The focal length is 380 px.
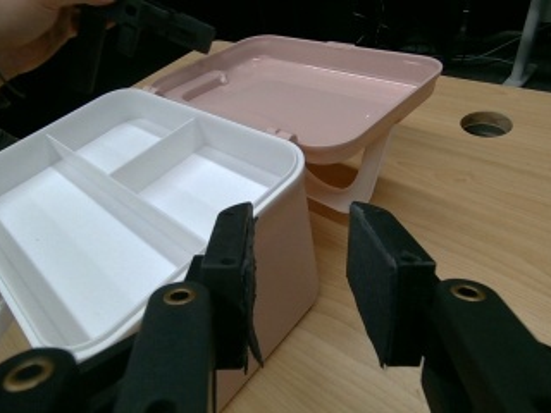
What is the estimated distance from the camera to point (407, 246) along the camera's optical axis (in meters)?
0.076

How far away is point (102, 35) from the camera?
13.69 inches

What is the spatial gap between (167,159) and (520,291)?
269mm

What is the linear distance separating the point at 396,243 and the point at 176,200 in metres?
0.189

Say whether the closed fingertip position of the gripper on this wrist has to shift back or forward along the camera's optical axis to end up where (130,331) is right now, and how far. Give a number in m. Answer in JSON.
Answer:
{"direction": "forward", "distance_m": 0.027}

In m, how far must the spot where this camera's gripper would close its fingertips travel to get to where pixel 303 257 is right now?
0.134

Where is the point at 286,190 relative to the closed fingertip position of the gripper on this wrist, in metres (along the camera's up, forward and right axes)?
(0.015, 0.079, -0.002)

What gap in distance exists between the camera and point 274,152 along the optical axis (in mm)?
228

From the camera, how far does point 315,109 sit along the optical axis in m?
0.311

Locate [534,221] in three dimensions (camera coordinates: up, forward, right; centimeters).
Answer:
(-1.2, 30.8, 21.3)

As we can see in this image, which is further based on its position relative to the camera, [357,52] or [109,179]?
[357,52]

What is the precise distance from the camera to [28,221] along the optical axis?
0.255 metres

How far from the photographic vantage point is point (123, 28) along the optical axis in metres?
0.335

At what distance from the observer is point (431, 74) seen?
30.3cm

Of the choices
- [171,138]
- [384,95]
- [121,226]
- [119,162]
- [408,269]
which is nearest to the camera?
[408,269]

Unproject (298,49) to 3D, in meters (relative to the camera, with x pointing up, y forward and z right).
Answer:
(0.164, 0.388, 0.024)

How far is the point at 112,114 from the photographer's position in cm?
32.2

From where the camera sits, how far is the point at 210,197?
0.785 ft

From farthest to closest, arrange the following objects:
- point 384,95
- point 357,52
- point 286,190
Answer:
point 357,52
point 384,95
point 286,190

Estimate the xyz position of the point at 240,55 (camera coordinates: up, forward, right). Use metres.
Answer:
(0.164, 0.406, -0.039)

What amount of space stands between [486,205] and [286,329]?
207 millimetres

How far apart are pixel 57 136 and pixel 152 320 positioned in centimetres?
29.3

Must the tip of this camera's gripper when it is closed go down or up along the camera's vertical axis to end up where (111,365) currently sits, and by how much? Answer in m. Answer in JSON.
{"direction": "down", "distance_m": 0.020}

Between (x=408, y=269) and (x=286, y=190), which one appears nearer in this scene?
(x=408, y=269)

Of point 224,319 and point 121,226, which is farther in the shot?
point 121,226

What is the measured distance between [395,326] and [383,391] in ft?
0.639
